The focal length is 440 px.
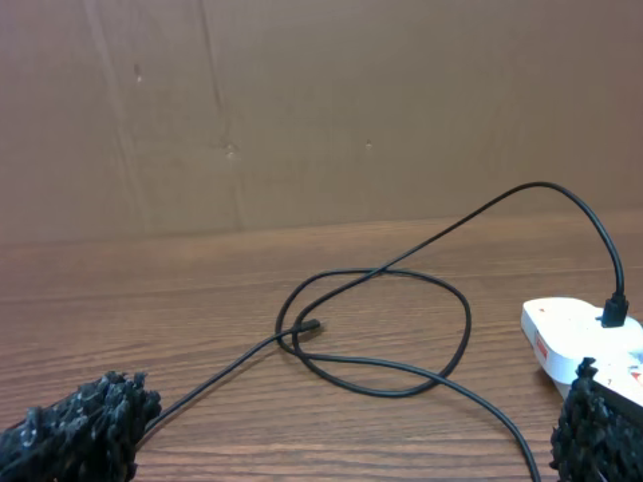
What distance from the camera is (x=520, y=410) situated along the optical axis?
11.90 inches

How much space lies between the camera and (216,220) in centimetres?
65.3

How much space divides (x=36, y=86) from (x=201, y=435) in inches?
20.68

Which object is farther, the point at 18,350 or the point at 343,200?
the point at 343,200

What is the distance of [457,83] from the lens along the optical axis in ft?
1.782

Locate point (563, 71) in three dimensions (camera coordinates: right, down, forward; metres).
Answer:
(0.307, -0.215, 0.525)

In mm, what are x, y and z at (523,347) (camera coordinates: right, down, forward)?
(174, 92, 360)

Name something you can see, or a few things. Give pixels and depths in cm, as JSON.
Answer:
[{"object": "brown cardboard wall", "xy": [334, 107], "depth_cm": 57.1}]

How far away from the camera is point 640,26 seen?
495 millimetres

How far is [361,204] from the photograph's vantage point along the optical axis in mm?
622

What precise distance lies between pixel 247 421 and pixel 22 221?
55.3 cm

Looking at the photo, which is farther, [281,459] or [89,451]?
[281,459]

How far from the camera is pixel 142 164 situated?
62.7 cm

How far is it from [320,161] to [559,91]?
325 millimetres

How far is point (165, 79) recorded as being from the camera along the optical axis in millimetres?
576

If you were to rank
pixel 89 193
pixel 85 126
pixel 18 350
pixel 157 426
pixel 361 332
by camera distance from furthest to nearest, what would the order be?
pixel 89 193, pixel 85 126, pixel 18 350, pixel 361 332, pixel 157 426

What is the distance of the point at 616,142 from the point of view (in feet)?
1.820

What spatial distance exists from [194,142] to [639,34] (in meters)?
0.585
